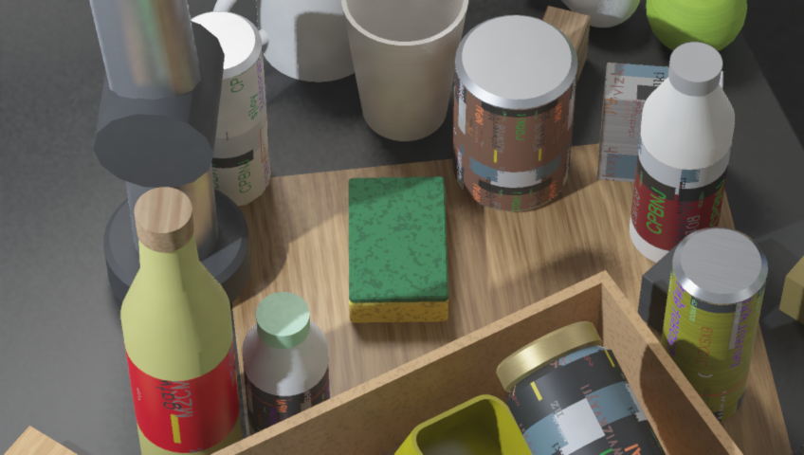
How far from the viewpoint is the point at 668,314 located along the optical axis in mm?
1499

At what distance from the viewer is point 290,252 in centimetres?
163.8

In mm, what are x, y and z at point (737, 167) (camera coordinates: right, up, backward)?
(213, 38, -1678)

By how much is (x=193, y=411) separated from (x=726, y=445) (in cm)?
29.7

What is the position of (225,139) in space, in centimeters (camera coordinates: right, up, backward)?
(-10.7, 5.3, -159.8)

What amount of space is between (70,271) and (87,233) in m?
0.030

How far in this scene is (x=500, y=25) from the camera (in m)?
1.603

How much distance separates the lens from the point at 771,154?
1.684 metres

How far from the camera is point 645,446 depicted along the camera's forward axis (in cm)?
141.7

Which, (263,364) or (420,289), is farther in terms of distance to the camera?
(420,289)

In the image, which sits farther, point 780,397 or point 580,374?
point 780,397

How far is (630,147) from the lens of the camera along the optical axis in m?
1.641

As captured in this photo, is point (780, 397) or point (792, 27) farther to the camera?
point (792, 27)

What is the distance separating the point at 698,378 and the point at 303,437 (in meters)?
0.230

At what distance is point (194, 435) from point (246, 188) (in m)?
0.209

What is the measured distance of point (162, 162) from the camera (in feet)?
4.873

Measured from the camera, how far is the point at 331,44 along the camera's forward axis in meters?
1.691

